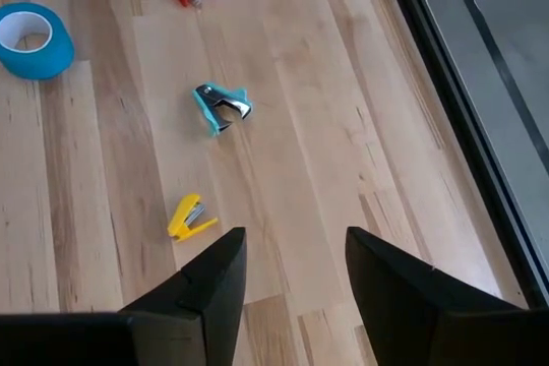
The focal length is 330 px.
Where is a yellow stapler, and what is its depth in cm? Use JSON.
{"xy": [189, 209], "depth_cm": 27.1}
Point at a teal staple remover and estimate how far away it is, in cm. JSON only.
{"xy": [212, 96], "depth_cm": 30.9}
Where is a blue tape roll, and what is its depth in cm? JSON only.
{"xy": [20, 19], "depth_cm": 28.6}
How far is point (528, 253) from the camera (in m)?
0.323
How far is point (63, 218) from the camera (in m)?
0.265
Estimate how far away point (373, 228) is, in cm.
31.6
